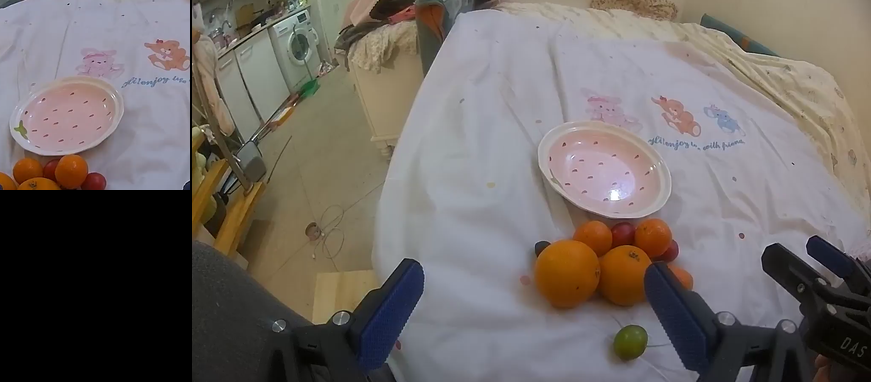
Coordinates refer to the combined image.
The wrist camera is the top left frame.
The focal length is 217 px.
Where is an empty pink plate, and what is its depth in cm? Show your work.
Pixel: (66, 118)
Opposite edges: (10, 131), (123, 101)
Size in pixels = √((123 - 10)² + (131 - 101)²) = 117 px
Physical size ≈ 19.7 cm
Distance = focal length · physical size / size in pixels = 217 · 19.7 / 117 = 36.5 cm
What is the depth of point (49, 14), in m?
0.75
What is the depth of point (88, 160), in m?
0.31
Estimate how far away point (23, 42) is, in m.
0.61
